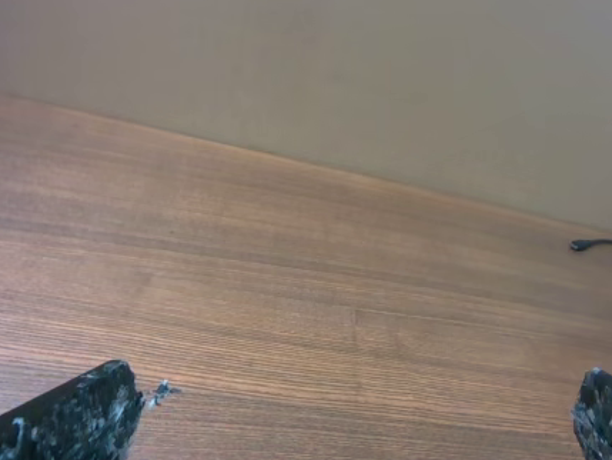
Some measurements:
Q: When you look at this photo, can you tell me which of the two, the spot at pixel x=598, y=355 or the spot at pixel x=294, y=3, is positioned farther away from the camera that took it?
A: The spot at pixel x=294, y=3
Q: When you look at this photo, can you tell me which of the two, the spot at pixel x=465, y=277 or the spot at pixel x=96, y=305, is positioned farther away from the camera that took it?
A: The spot at pixel x=465, y=277
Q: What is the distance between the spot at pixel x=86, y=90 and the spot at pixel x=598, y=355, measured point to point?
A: 64 centimeters
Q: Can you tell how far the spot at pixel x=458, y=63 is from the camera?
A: 55 centimeters
